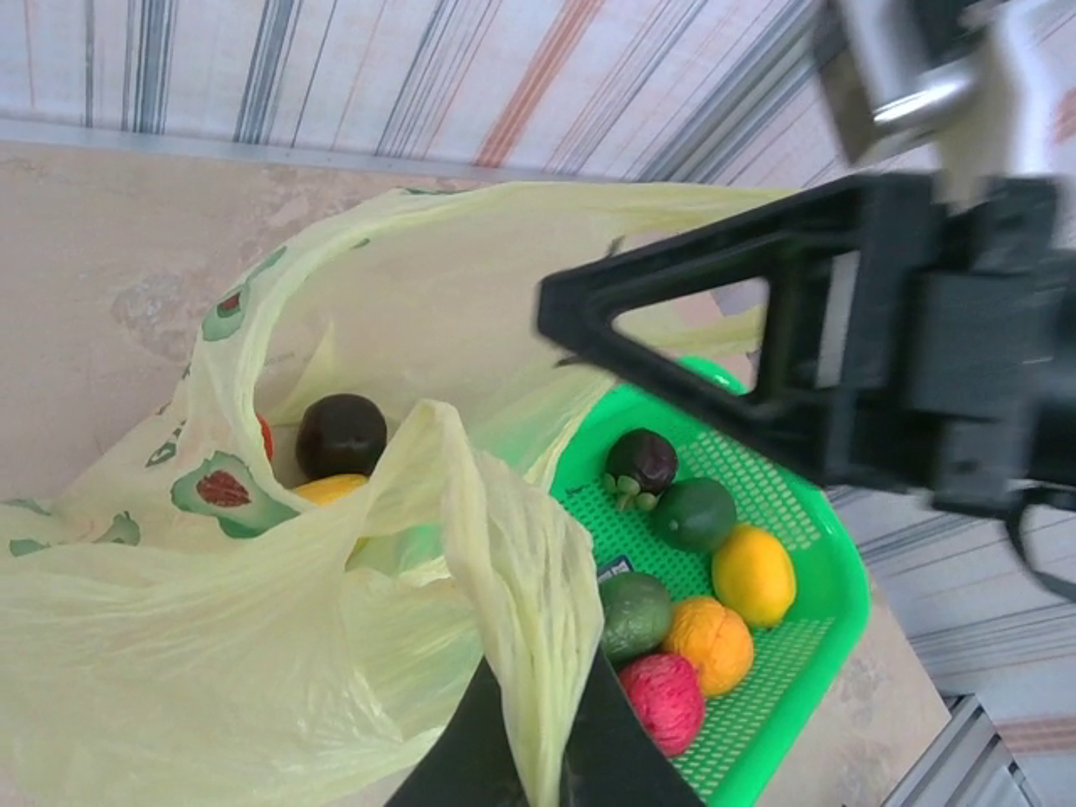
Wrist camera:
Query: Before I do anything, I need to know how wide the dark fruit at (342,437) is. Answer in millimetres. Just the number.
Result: 57
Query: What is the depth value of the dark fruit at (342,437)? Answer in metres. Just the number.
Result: 0.417
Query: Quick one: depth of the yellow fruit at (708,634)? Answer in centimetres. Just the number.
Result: 47.9
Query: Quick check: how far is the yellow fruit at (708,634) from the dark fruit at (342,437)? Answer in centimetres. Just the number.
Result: 29.8
